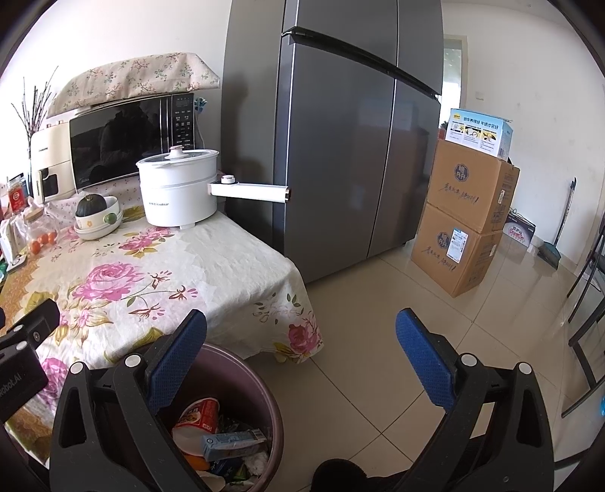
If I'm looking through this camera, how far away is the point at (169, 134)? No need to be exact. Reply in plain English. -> In this image, the depth of the point at (169, 134) is roughly 23 inches.
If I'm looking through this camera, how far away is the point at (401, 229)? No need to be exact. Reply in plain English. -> In this image, the depth of the point at (401, 229) is roughly 42 inches.
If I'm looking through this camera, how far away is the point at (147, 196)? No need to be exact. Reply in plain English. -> In this image, the depth of the point at (147, 196) is roughly 19 inches.
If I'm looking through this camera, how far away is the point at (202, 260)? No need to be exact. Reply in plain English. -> In this image, the depth of the point at (202, 260) is roughly 17 inches.
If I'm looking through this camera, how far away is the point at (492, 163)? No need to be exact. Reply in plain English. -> In this image, the depth of the point at (492, 163) is roughly 23 inches.
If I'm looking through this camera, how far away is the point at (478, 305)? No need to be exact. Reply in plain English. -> In this image, the depth of the point at (478, 305) is roughly 31 inches.
